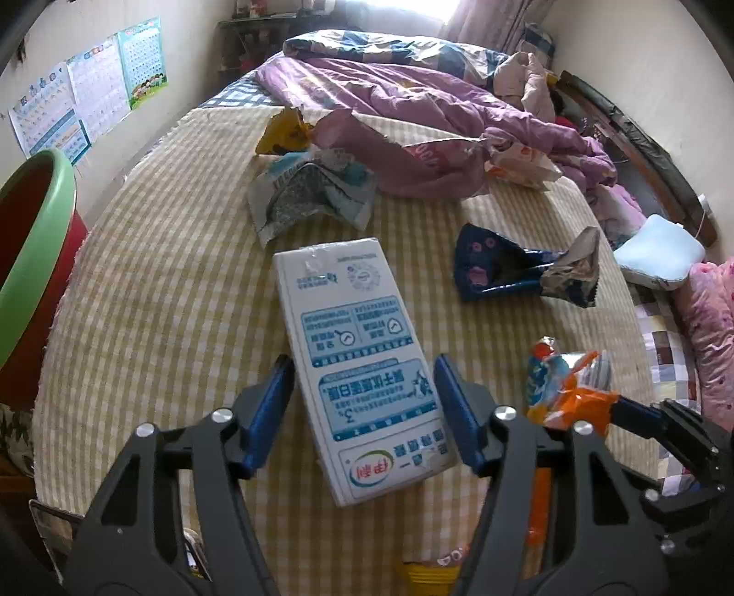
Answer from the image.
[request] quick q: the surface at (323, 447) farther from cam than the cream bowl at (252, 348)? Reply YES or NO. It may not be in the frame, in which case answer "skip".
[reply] skip
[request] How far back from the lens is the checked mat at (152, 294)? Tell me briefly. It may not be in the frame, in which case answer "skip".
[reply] From the viewpoint of this photo, the checked mat at (152, 294) is 135 mm away.
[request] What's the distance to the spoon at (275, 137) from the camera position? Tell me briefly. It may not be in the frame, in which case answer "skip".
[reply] skip
